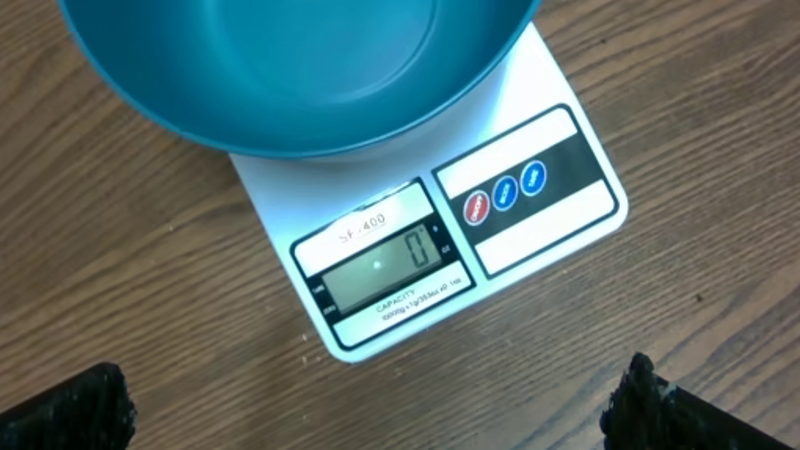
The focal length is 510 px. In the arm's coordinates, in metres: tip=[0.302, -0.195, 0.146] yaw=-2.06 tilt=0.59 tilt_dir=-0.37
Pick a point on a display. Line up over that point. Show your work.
Display: at (381, 270)
Going straight down, the gripper lands at: (400, 326)
Gap right in the picture ≈ -0.009 m
Gap up in the picture ≈ 0.025 m
Picture right, in the arm's axes = (cos(yaw), sin(yaw)) = (cos(-2.06), sin(-2.06)) = (-0.470, -0.883)
Picture up, in the arm's axes = (-sin(yaw), cos(yaw)) = (0.883, -0.470)
Move = gap right × picture right + gap up × picture up = -0.009 × (-0.470, -0.883) + 0.025 × (0.883, -0.470) = (0.026, -0.004) m
New position = tip + move = (0.302, -0.195) + (0.026, -0.004) = (0.328, -0.199) m
Distance to move = √(0.026² + (-0.004)²) = 0.026 m
Lined up to begin with (within 0.02 m)? 0.026 ≥ 0.02, so no
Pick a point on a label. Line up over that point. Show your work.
Label: at (364, 226)
Going straight down, the gripper lands at: (400, 326)
Gap right in the picture ≈ -0.016 m
Gap up in the picture ≈ 0.045 m
Picture right, in the arm's axes = (cos(yaw), sin(yaw)) = (cos(-2.06), sin(-2.06)) = (-0.470, -0.883)
Picture up, in the arm's axes = (-sin(yaw), cos(yaw)) = (0.883, -0.470)
Move = gap right × picture right + gap up × picture up = -0.016 × (-0.470, -0.883) + 0.045 × (0.883, -0.470) = (0.047, -0.007) m
New position = tip + move = (0.302, -0.195) + (0.047, -0.007) = (0.349, -0.202) m
Distance to move = √(0.047² + (-0.007)²) = 0.048 m
Lined up to begin with (within 0.02 m)? 0.048 ≥ 0.02, so no
